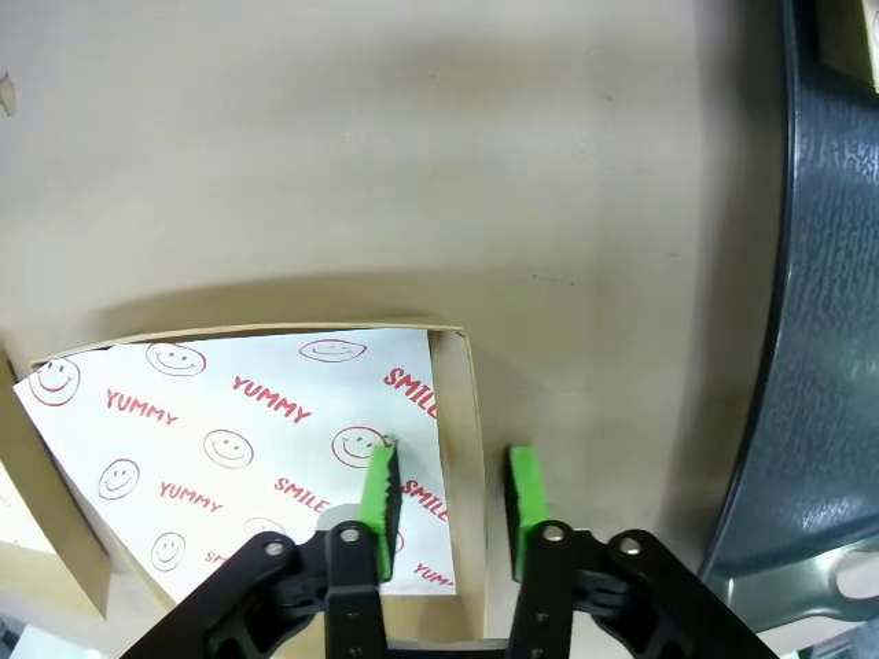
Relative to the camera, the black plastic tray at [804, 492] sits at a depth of 156 millimeters.
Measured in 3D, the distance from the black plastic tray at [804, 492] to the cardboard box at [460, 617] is 150 millimeters.
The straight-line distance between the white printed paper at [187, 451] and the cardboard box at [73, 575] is 108 millimeters.
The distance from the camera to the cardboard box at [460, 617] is 182 millimeters.
